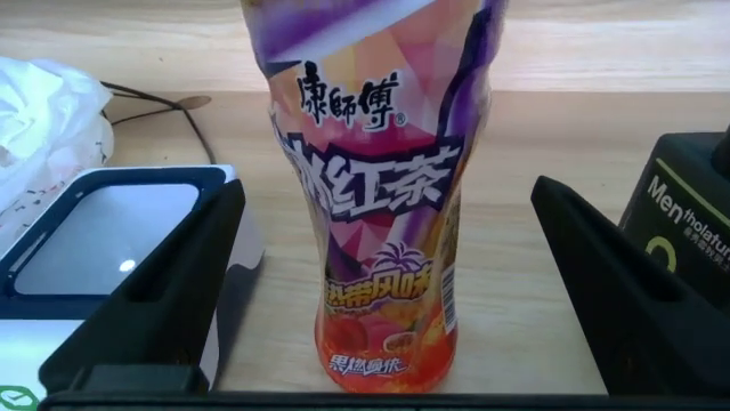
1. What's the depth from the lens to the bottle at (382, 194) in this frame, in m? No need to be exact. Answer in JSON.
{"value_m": 0.09}
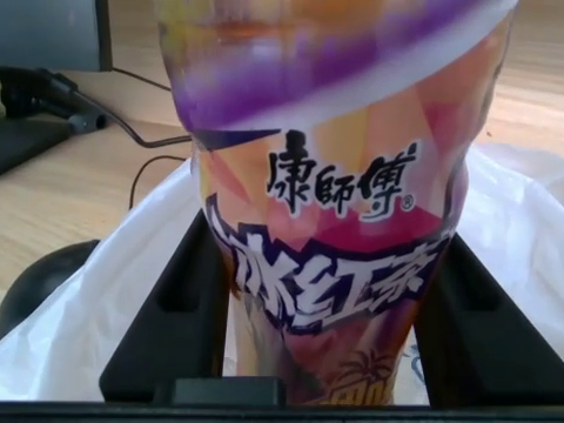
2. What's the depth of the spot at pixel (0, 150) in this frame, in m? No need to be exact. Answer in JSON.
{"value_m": 0.38}
